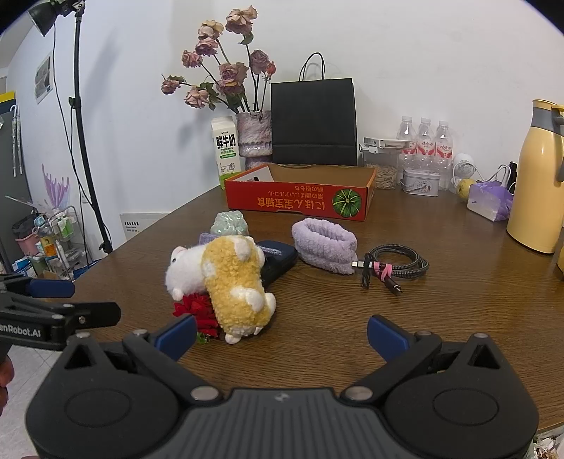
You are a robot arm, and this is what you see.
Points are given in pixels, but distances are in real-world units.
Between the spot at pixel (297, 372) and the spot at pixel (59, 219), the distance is 175.7 centimeters.
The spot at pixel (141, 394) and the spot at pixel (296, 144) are 77.6 centimeters apart.
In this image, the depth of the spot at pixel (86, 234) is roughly 145.9 centimeters.
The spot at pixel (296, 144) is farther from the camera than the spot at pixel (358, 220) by 22.8 centimeters.
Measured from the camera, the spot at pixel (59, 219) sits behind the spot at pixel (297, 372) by 97.4 centimeters.
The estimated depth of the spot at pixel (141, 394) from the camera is 4.9 centimeters.
